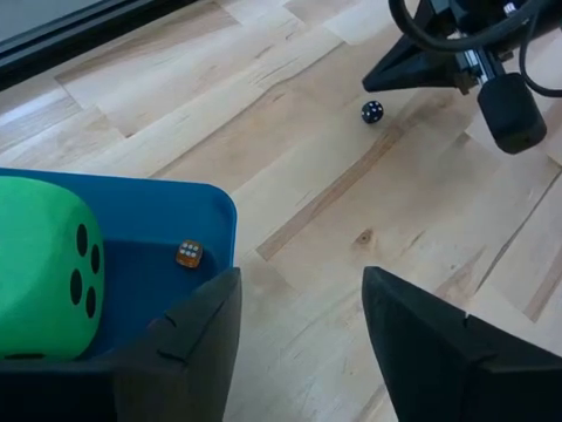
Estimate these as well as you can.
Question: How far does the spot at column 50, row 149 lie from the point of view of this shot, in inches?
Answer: Its depth is about 10.8 inches.

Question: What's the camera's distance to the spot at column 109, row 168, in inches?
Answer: Estimated at 10.8 inches.

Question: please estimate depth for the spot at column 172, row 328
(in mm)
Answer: Looks like 68 millimetres.

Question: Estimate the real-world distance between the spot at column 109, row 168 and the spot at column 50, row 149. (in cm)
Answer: About 4.6 centimetres, straight-line.

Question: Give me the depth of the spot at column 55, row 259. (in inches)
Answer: The depth is 6.5 inches.

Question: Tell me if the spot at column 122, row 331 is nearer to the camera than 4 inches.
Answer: No.

